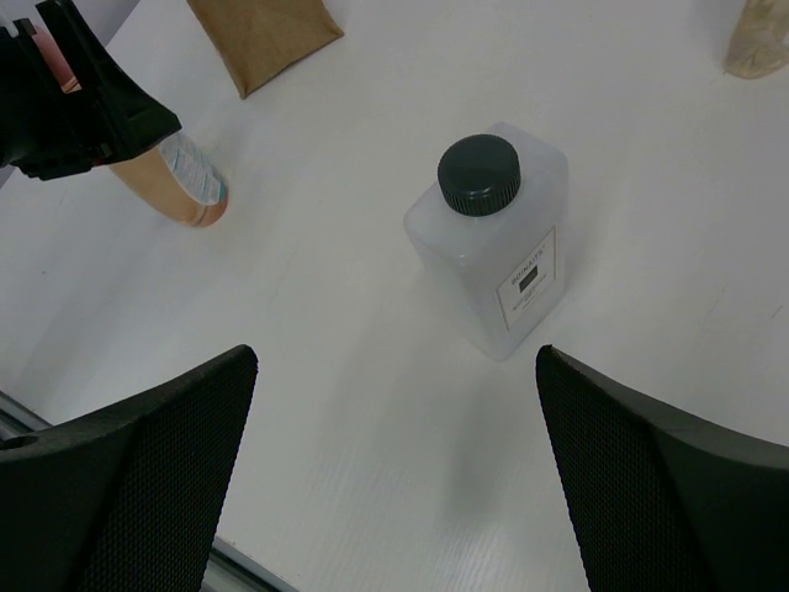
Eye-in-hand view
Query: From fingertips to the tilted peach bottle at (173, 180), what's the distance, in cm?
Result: 37.6 cm.
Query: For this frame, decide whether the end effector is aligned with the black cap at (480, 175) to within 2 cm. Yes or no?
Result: No.
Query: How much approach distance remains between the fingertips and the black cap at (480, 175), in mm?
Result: 88 mm.
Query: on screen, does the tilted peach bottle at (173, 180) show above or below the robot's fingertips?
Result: Above.
